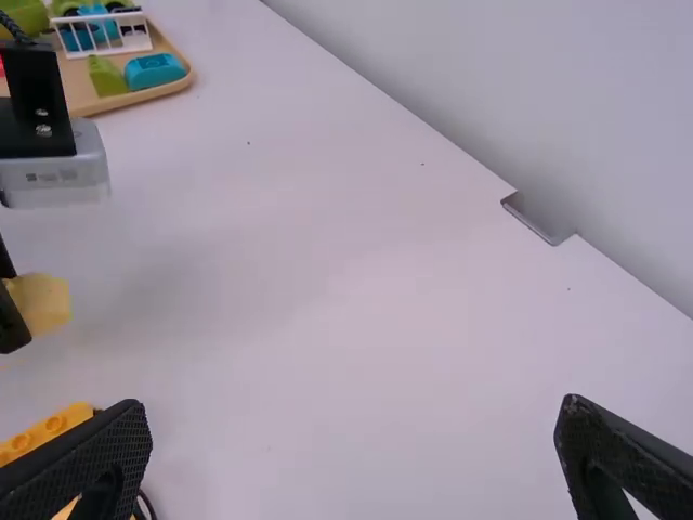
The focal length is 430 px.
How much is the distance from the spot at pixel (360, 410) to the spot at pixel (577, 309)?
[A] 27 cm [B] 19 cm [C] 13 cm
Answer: [B]
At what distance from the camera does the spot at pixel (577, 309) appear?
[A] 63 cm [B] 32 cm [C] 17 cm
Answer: [B]
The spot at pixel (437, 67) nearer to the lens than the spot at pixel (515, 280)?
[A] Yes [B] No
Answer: [B]
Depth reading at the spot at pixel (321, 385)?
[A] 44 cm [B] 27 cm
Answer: [B]
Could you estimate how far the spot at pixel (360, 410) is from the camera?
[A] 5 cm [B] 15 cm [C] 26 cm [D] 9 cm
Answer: [C]
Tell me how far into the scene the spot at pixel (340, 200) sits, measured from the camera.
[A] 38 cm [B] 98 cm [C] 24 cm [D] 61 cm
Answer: [A]
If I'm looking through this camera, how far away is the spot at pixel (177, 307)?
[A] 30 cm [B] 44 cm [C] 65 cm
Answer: [A]
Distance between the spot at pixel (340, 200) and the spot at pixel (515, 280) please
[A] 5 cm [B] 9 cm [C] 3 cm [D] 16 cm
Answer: [D]
